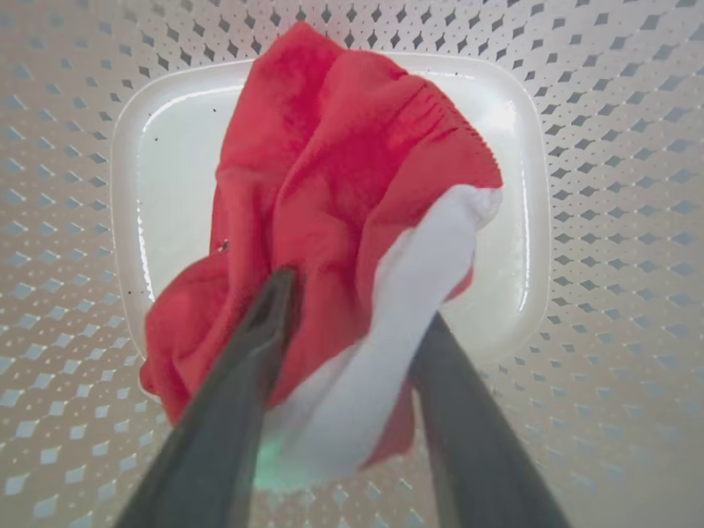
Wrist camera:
The spot at pixel <640, 423> and the spot at pixel <155, 264> differ in depth, and the closer of them is the spot at pixel <640, 423>.
The distance between the lens and the spot at pixel <145, 13> is 6.1 inches.
From where the picture was taken, the spot at pixel <480, 38> is about 7.3 inches away.
The z-distance from the camera to the spot at pixel <499, 295> is 9.3 inches.
